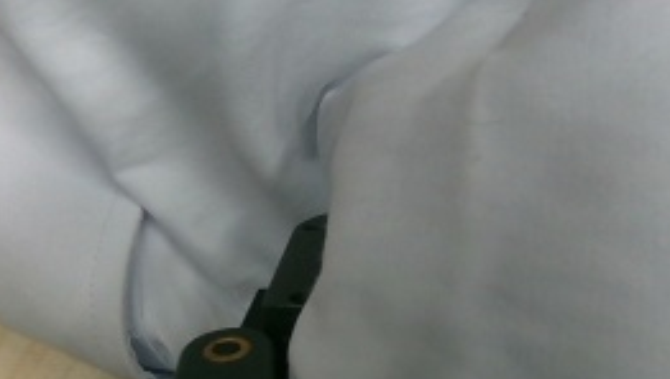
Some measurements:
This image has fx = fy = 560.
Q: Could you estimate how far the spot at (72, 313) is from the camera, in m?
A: About 0.103 m.
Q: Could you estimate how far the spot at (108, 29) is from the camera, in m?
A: About 0.102 m.
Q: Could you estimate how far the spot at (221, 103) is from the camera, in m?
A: About 0.108 m.
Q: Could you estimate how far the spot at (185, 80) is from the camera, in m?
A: About 0.106 m.
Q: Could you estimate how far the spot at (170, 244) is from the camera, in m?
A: About 0.109 m.
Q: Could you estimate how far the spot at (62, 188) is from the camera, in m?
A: About 0.106 m.
